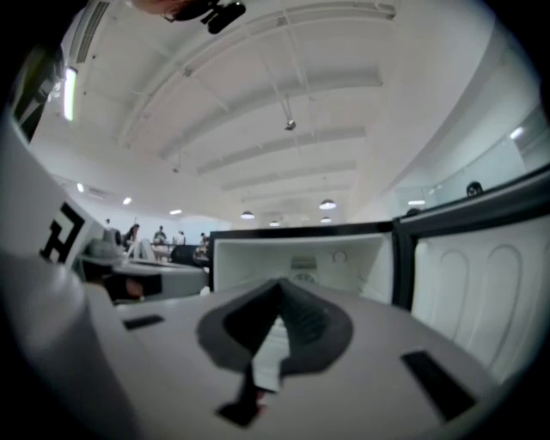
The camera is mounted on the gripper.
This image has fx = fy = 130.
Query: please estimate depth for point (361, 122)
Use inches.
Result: 91.8 in
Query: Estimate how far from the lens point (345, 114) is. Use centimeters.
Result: 222.0 cm
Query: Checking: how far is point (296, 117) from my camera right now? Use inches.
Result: 94.0 in
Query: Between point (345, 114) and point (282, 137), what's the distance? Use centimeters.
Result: 158.9 cm
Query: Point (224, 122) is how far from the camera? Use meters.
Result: 2.418 m
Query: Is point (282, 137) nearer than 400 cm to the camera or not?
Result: Yes
